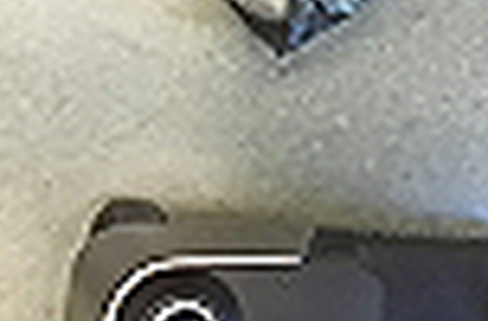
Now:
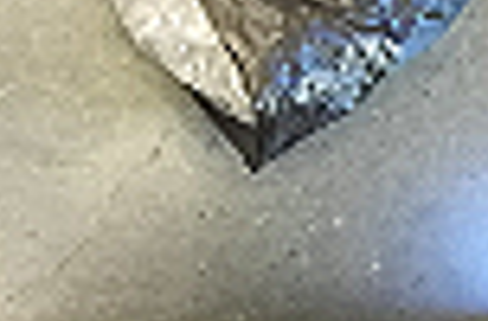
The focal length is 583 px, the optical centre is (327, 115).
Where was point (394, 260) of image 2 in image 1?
[386, 157]
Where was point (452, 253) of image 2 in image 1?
[432, 158]
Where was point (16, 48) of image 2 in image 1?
out of view
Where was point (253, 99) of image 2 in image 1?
out of view
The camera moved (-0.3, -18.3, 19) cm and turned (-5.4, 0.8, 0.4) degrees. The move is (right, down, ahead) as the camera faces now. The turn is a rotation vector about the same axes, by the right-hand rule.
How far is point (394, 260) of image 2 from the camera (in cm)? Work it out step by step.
Match in image 1: (386, 157)
Lens distortion: small
With the camera's turn undone = (386, 157) rotated by (5.4, -0.8, -0.4) degrees = (378, 102)
Disparity in y = 102 - 260 = -158 px
Pixels from centre = 102 - 115 = -13 px
Depth = (focal length * move down - pixels from centre * move ahead) / disparity = (583 * (-18.3) - (-13) * 19) / (-158) = (-10668.9 - (-247)) / (-158) = -10421.9 / (-158) = 66.0 cm
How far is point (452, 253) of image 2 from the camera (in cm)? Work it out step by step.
Match in image 1: (432, 158)
Lens distortion: small
With the camera's turn undone = (432, 158) rotated by (5.4, -0.8, -0.4) degrees = (423, 102)
Disparity in y = 102 - 253 = -151 px
Pixels from centre = 102 - 115 = -13 px
Depth = (focal length * move down - pixels from centre * move ahead) / disparity = (583 * (-18.3) - (-13) * 19) / (-151) = (-10668.9 - (-247)) / (-151) = -10421.9 / (-151) = 69.0 cm
